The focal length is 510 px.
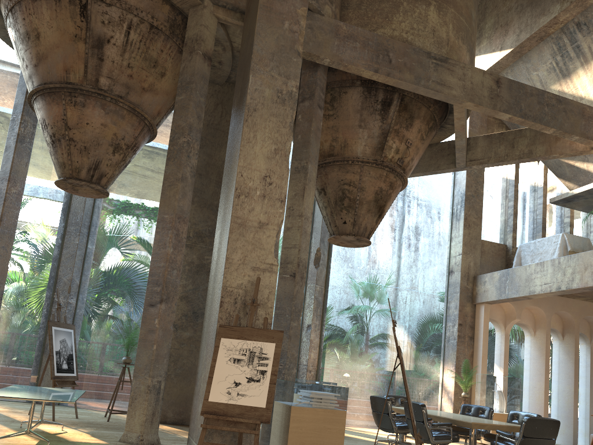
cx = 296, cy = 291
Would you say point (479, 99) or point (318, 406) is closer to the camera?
point (479, 99)

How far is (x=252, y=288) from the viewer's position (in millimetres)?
5776

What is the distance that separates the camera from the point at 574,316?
1356 cm

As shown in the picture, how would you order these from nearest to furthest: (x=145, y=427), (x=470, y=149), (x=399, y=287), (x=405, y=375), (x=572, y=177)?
(x=405, y=375) → (x=145, y=427) → (x=470, y=149) → (x=572, y=177) → (x=399, y=287)

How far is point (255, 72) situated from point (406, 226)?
51.4m

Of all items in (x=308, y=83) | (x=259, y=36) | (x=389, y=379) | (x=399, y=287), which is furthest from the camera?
(x=399, y=287)

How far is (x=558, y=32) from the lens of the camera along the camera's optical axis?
11528mm

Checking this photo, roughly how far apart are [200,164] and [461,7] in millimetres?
5294

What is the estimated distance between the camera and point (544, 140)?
9798 millimetres

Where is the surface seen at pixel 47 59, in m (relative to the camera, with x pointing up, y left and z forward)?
(3.38, 3.63, 7.41)

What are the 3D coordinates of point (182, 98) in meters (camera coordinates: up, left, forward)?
(2.79, 1.65, 7.36)

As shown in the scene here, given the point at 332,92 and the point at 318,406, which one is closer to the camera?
the point at 332,92

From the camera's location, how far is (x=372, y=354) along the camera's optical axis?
48655mm

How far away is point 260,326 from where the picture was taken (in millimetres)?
5753

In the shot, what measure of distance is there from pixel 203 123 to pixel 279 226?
14.7 feet

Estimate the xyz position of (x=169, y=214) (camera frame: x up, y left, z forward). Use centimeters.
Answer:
(107, 176, 705)

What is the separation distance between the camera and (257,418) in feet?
16.1

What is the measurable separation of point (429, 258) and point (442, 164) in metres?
46.8

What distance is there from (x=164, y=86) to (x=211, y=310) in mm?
4192

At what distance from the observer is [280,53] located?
6.24 metres

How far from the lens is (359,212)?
9.17 metres

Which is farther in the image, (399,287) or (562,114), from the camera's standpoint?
(399,287)

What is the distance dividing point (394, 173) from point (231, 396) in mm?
5721
